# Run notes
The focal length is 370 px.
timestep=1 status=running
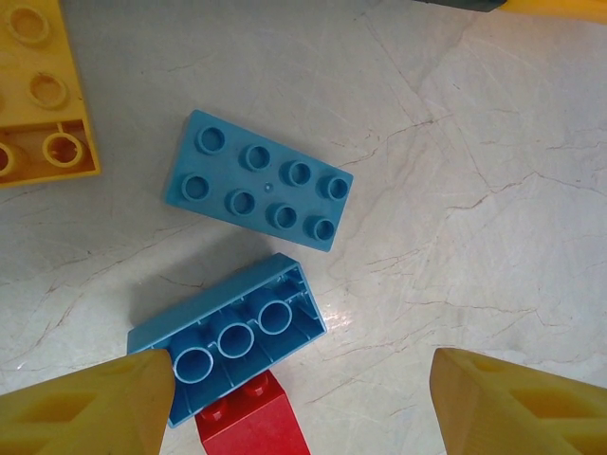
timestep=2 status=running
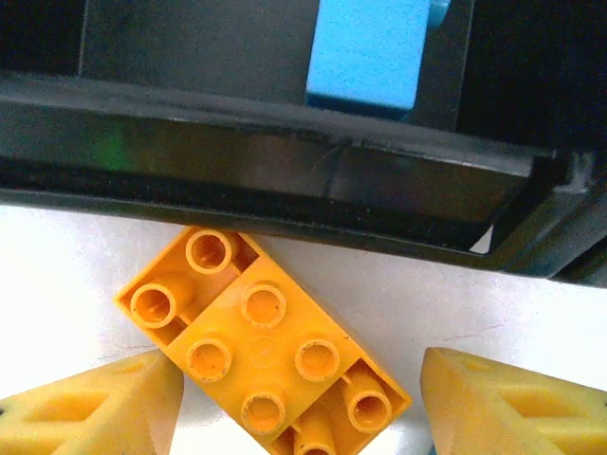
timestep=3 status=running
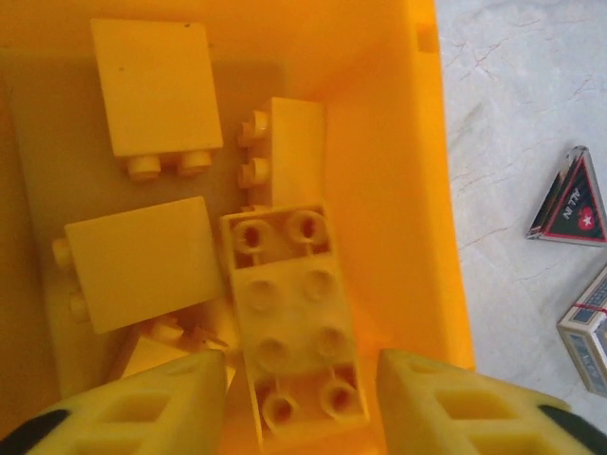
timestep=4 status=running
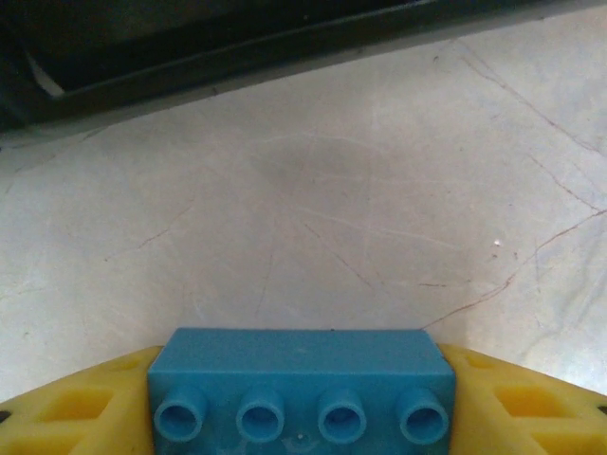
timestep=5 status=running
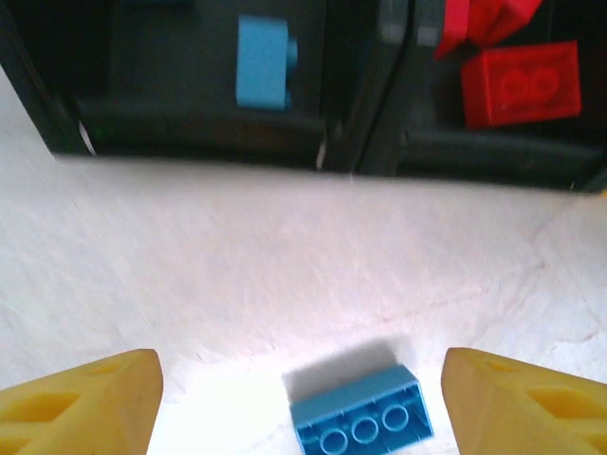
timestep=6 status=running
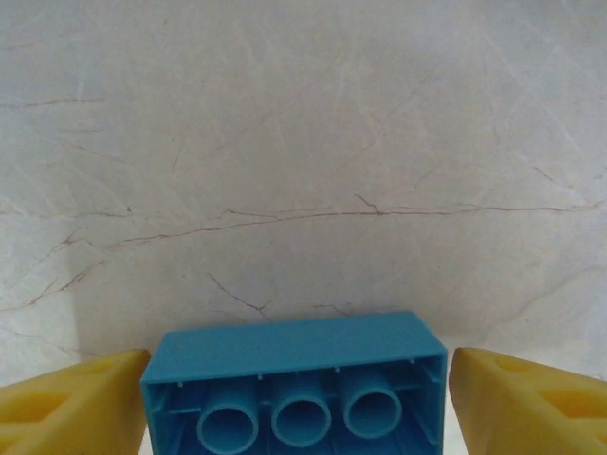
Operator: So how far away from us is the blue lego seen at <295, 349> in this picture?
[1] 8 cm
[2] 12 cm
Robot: 1
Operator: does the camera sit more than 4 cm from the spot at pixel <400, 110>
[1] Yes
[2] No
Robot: 1
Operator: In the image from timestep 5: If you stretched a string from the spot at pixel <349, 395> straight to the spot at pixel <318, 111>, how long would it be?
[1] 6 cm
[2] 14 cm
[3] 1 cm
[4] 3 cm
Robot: 2
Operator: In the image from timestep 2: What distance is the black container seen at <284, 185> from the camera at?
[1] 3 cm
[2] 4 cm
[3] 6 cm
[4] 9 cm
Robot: 3
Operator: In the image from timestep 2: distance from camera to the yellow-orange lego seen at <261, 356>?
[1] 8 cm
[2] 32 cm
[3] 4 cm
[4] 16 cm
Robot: 1
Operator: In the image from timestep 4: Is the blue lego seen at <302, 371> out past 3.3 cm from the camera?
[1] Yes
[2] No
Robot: 1
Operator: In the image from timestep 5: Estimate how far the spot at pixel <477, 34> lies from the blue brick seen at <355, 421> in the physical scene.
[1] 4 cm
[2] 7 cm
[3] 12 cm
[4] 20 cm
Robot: 4
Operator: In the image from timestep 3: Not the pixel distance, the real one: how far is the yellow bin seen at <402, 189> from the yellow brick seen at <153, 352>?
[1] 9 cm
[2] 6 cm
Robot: 1
